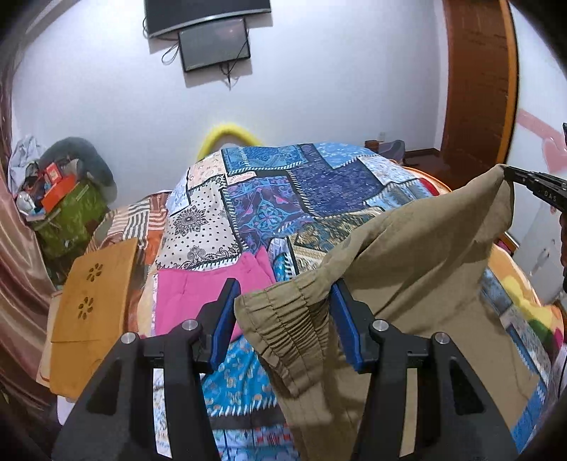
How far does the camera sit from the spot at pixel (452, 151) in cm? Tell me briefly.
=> Maybe 165.8 cm.
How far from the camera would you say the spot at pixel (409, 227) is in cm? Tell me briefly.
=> It's about 14.3 cm away.
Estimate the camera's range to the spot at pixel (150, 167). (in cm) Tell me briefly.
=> Maybe 121.9 cm.
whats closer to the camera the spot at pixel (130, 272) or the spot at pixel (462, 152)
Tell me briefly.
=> The spot at pixel (130, 272) is the nearer one.
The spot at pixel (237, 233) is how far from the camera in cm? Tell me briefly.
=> I'd estimate 52.6 cm.
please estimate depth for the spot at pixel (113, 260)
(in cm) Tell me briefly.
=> 50.5 cm.
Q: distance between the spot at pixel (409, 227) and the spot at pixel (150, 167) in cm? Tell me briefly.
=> 152.0 cm
